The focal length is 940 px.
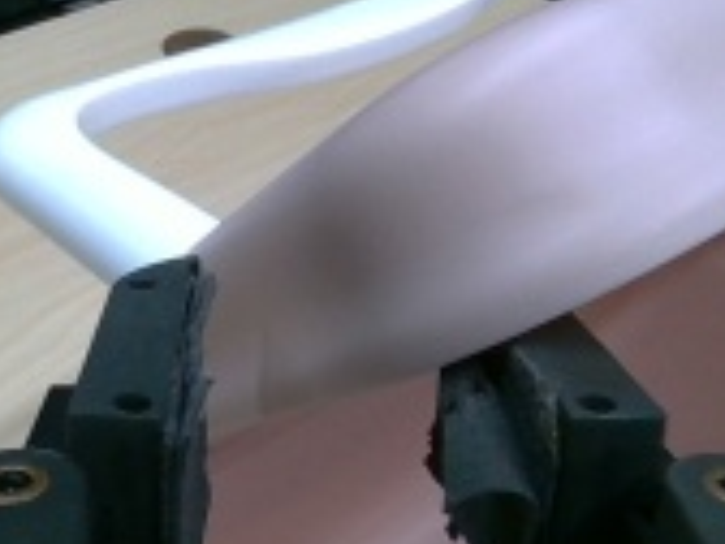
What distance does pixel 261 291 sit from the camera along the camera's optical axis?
10.1cm

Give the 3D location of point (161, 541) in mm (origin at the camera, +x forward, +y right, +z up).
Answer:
(74, -16, -22)

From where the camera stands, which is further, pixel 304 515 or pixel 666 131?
pixel 304 515

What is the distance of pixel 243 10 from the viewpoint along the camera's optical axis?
640 millimetres

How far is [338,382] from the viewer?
0.097 metres

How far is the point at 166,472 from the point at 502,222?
0.123 feet

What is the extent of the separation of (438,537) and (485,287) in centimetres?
28.5

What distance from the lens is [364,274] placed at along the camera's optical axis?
91 millimetres

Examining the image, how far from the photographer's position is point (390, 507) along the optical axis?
0.355 metres

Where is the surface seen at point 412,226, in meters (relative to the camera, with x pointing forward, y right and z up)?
(0.088, 0.004, 0.004)

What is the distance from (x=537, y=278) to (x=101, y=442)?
1.66 inches

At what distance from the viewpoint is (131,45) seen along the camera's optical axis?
0.589 metres

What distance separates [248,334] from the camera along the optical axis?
105mm

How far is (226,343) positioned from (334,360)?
0.70 inches

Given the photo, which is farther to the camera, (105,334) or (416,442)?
(416,442)

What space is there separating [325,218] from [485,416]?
0.024 meters

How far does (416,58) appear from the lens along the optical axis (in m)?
0.615

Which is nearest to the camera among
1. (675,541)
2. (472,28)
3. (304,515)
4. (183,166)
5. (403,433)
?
(675,541)

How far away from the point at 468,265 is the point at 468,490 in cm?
2.0

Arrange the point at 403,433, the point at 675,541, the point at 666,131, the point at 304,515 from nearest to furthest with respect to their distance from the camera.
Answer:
the point at 675,541 < the point at 666,131 < the point at 304,515 < the point at 403,433

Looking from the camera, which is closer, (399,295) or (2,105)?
(399,295)

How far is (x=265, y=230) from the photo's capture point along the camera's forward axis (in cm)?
9.8

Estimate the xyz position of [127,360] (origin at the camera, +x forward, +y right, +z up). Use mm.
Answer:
(81, -21, -8)
